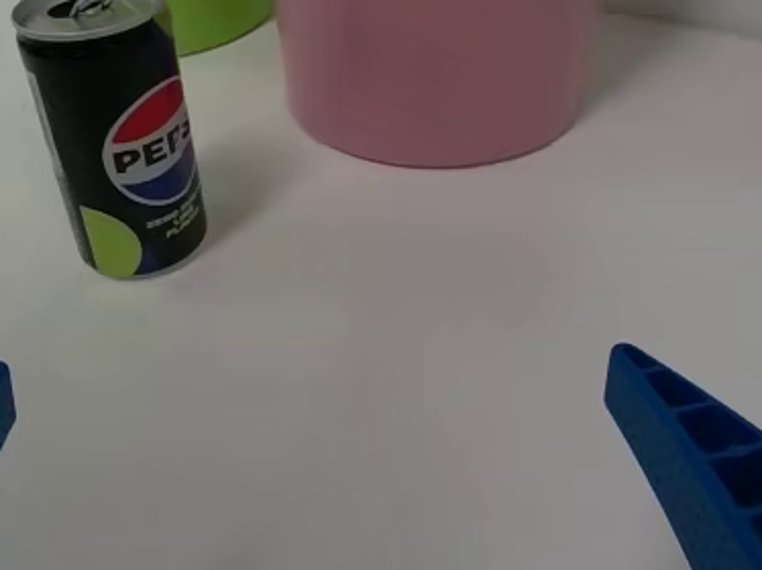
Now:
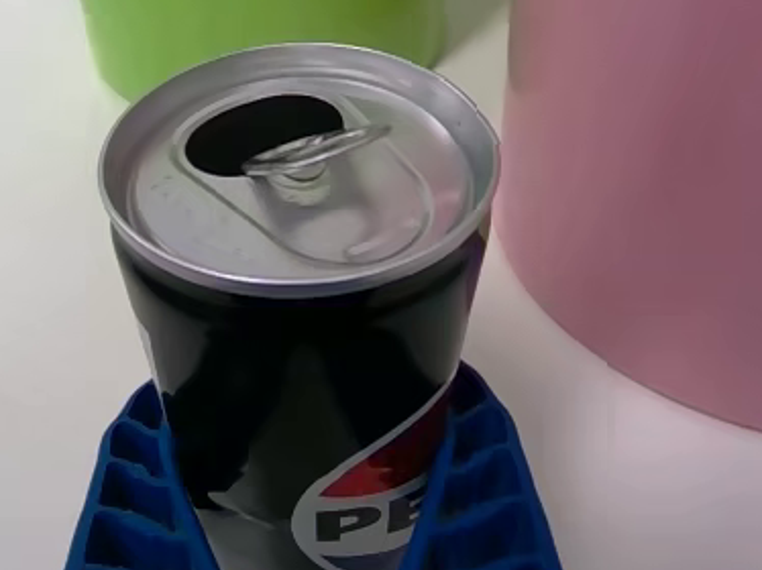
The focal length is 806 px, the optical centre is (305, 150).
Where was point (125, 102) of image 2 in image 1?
hidden
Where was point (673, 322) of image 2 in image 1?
[342, 113]
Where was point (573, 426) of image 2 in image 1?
[298, 177]
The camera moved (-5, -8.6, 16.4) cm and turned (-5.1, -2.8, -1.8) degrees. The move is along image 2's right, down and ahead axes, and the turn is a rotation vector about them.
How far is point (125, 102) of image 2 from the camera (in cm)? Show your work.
Match in image 1: hidden, so can't triangulate
Estimated depth ≈ 31.6 cm
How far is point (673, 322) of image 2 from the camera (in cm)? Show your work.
Match in image 1: (342, 113)
Lens distortion: small
With the camera's turn undone = (342, 113) rotated by (5.1, 2.8, 1.8) degrees = (384, 42)
Shift in x = 384 − 673 = -289 px
Pixels from centre = 384 − 305 = 79 px
Depth = (focal length × move right − pixels from centre × move ahead) / shift = (806 × (-5) − 79 × 16.4) / (-289) = (-4030 − 1295.6) / (-289) = -5325.6 / (-289) = 18.4 cm
